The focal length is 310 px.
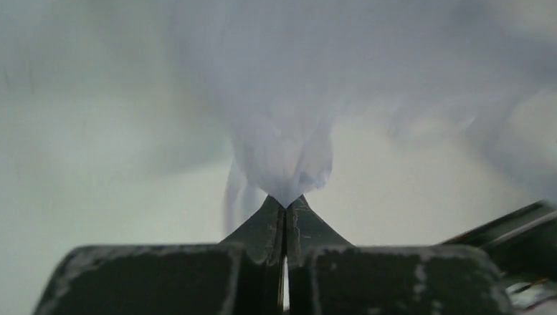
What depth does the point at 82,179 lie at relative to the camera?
25.0 centimetres

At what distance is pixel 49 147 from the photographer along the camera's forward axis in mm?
240

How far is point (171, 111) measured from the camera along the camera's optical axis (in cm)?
26.9

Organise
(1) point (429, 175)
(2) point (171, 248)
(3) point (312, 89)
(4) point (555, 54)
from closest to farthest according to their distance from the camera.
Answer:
(2) point (171, 248)
(3) point (312, 89)
(1) point (429, 175)
(4) point (555, 54)

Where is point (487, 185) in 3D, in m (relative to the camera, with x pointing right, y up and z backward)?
(0.305, -0.040, -0.437)

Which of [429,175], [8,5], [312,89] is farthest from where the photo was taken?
[429,175]

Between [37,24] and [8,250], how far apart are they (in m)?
0.170

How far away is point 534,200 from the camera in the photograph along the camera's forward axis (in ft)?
1.589

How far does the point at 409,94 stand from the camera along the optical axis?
36.3 centimetres

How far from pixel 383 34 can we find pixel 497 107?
22.4cm

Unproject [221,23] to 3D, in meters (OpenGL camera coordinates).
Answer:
(-0.051, 0.121, -0.276)

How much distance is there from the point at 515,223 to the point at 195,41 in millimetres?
524

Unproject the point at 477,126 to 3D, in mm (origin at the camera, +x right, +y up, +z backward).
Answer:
(278, 44, -415)

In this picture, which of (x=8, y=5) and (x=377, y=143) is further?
(x=377, y=143)

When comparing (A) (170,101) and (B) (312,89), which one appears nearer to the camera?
(A) (170,101)

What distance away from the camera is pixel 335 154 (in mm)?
334

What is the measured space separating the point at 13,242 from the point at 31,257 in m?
0.017

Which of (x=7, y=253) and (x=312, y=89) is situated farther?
(x=312, y=89)

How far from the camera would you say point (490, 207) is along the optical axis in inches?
17.51

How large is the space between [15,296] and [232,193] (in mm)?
181

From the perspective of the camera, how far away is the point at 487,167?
43.3cm

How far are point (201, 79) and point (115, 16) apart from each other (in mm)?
79

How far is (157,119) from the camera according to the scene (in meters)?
0.266
